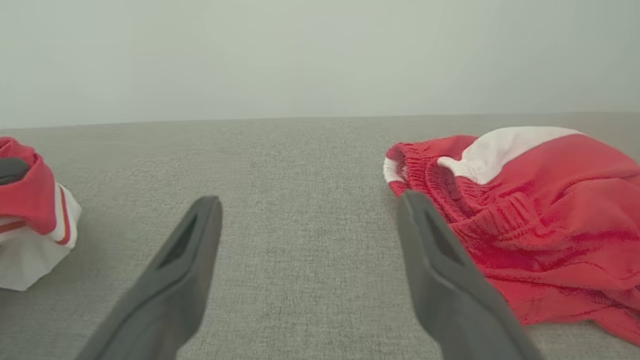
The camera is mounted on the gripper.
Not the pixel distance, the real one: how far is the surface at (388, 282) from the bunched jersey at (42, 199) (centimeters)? 18.6 cm
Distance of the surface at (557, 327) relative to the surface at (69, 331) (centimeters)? 25.9 cm
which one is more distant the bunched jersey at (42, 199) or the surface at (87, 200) The surface at (87, 200)
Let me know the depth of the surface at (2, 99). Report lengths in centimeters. 70.3 cm
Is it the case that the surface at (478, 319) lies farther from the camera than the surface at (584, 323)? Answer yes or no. No
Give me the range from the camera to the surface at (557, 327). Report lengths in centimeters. 23.0 cm
